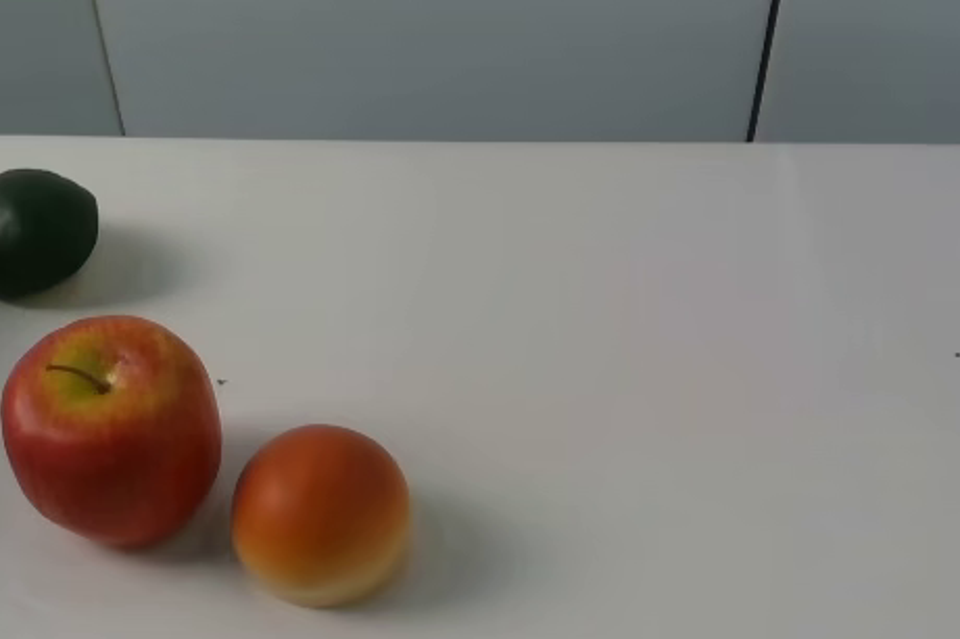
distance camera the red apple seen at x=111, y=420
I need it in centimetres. approximately 44.2 centimetres
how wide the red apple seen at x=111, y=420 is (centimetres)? approximately 7.6 centimetres
